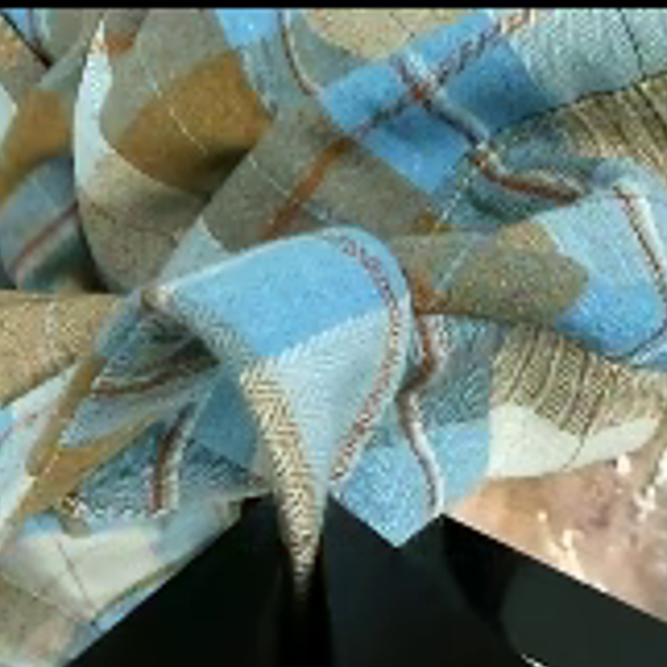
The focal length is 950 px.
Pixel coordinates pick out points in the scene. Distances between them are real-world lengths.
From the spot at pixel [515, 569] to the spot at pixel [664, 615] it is 5.6 cm.
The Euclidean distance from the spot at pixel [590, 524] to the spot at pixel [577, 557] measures 1.3 cm.
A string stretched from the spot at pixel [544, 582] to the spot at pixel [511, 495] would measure 3.5 cm.
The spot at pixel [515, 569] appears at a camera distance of 35.5 cm.
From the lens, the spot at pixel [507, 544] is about 35.4 cm away.
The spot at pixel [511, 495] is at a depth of 35.3 cm.
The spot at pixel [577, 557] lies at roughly 35.2 cm from the camera.
